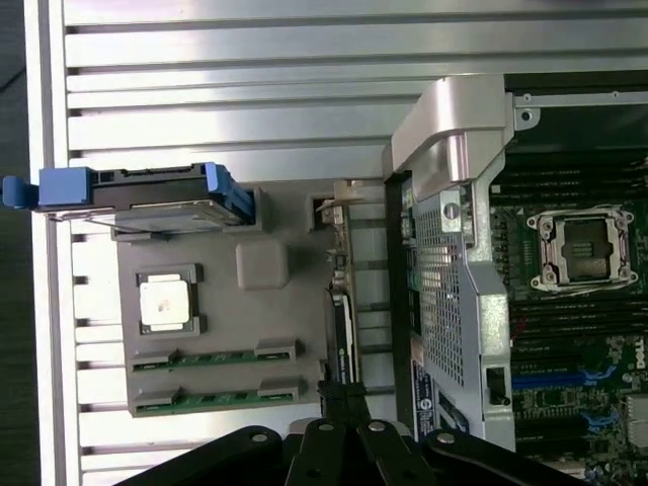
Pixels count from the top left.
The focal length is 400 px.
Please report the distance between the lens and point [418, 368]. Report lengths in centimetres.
Around 36 centimetres.
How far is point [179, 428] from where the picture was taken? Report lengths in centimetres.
Around 37 centimetres.
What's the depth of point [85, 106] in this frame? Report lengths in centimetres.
Around 38 centimetres.
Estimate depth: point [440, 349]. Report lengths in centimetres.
Around 28 centimetres.
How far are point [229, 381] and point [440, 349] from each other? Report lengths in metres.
Around 0.20 metres.
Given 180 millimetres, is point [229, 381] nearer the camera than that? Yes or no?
No.
